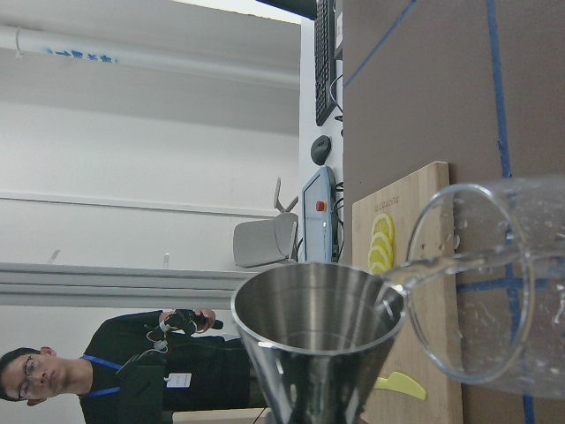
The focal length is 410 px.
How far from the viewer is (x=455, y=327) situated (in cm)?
16.2

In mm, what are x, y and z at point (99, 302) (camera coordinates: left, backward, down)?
(279, -623, 134)

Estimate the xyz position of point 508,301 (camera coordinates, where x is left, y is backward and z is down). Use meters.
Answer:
(-0.090, -0.165, 0.035)

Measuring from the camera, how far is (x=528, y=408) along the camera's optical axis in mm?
339

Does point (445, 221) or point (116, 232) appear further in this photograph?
point (116, 232)

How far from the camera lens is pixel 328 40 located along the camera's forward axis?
3.886 ft

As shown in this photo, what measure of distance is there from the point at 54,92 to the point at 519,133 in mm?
2834

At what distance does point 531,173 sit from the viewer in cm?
35.3

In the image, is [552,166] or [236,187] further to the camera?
[236,187]

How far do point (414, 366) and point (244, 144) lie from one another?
2.436m

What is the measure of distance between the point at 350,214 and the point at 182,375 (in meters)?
1.177

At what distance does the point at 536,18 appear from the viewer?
1.171 feet

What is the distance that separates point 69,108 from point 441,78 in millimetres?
2634

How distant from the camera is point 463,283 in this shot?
0.549ft

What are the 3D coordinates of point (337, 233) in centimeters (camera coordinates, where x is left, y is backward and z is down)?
(-13.9, -104.1, 4.9)

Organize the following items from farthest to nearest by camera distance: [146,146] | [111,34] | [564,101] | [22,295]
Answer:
[146,146] > [111,34] > [22,295] > [564,101]

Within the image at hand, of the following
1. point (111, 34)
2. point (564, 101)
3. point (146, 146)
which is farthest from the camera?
point (146, 146)

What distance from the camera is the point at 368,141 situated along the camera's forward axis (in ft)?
2.239

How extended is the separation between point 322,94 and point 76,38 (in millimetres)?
1796

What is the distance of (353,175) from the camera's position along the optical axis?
73.7 cm

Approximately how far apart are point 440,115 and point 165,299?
1.552 feet

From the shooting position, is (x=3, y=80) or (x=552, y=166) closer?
(x=552, y=166)

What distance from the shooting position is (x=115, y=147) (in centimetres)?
259.5
